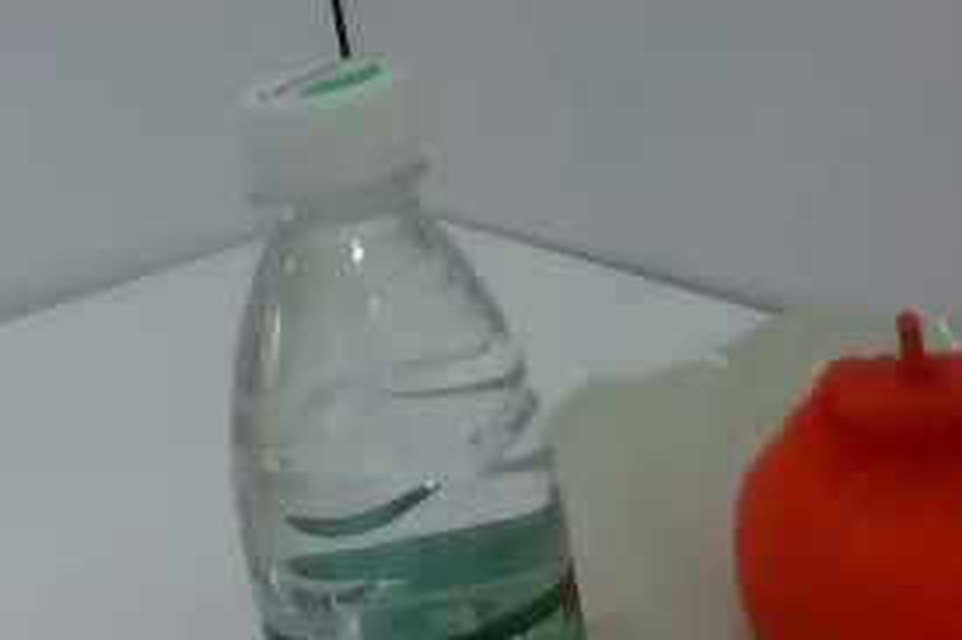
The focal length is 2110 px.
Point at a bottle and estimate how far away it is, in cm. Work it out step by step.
Position in the image: (390, 463)
Edges: (241, 504), (543, 449)
Size in the image = √((543 - 241)² + (504 - 449)²) = 307 px
True size ≈ 5.5 cm
Depth = focal length × true size / size in the image = 2110 × 5.5 / 307 = 37.8 cm
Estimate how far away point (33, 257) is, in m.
0.92
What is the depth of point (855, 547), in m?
0.46
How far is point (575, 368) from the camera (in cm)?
71.9
